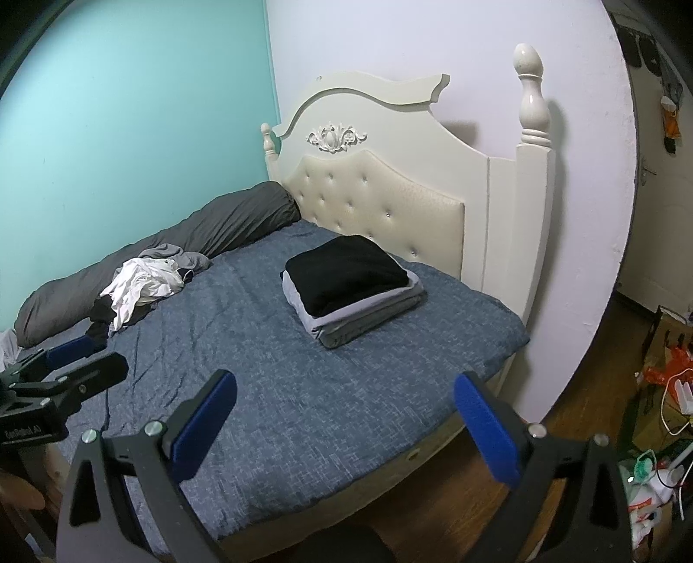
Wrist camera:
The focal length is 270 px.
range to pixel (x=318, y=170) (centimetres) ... 88.8
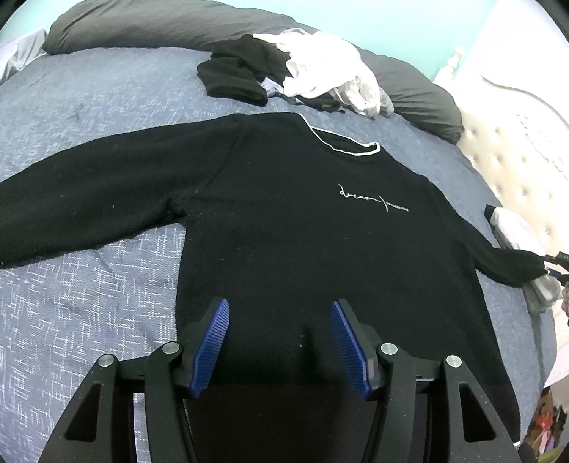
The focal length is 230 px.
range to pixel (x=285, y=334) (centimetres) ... 15.1
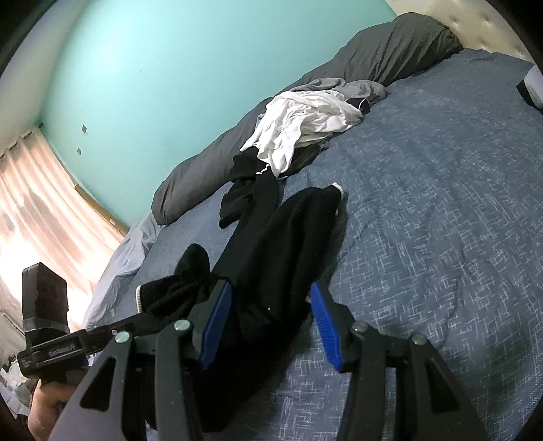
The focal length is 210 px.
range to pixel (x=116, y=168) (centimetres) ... 122.5
